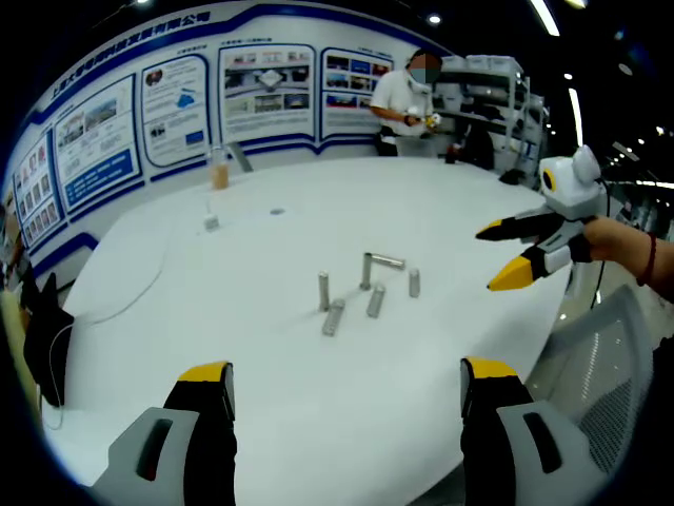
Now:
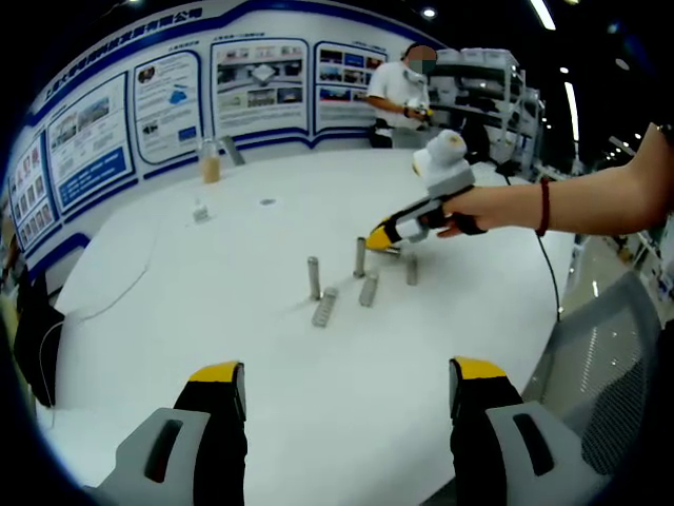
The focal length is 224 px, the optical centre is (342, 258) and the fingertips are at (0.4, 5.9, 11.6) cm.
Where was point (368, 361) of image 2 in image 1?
[374, 367]
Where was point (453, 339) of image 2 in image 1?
[454, 346]
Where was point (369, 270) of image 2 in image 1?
[375, 282]
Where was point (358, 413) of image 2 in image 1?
[365, 415]
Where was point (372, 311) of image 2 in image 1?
[378, 321]
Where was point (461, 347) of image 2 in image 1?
[462, 354]
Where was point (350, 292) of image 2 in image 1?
[357, 303]
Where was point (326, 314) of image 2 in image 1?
[334, 324]
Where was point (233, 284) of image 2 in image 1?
[245, 293]
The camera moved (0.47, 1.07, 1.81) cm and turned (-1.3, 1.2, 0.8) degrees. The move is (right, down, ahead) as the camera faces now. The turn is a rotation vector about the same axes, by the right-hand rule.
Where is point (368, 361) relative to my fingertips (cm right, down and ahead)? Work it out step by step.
Match in image 1: (374, 367)
Lens distortion: small
Without the rotation = (374, 367) rotated by (1.3, -1.2, -0.8) degrees = (370, 360)
Shift in x = 370 - 368 = 2 px, too small to triangulate
Depth ≈ 20.4 cm
Right of the camera ≈ 2.5 cm
Down from the camera ≈ 10.1 cm
From the fingertips = (right, down, depth) - fingertips = (2.5, 10.1, 20.4) - (0.4, 5.9, 11.6) = (2.1, 4.2, 8.8) cm
Between the fingers? no
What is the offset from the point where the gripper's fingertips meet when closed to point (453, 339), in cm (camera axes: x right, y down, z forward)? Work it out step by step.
Match in image 1: (454, 346)
Lens distortion: too large to triangulate
Depth ≈ 21.8 cm
Right of the camera ≈ 12.4 cm
Down from the camera ≈ 9.2 cm
From the fingertips = (right, down, depth) - fingertips = (12.4, 9.2, 21.8) - (0.4, 5.9, 11.6) = (12.0, 3.3, 10.2) cm
Between the fingers? no
